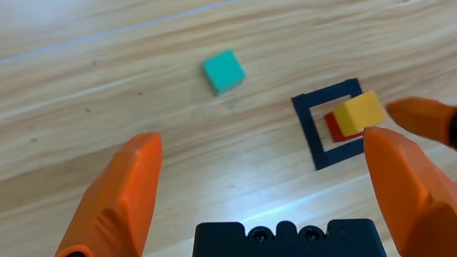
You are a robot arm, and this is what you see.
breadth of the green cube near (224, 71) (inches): 1.6
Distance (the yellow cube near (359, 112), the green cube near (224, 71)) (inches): 6.5
